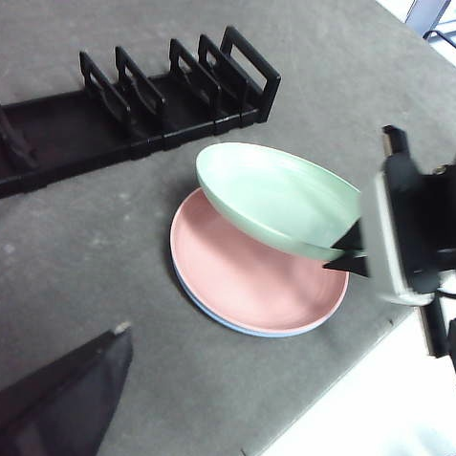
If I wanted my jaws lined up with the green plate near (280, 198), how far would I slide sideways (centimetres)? 1.3 left
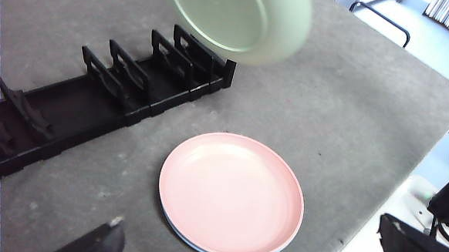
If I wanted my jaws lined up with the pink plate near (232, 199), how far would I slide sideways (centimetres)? 3.0 left
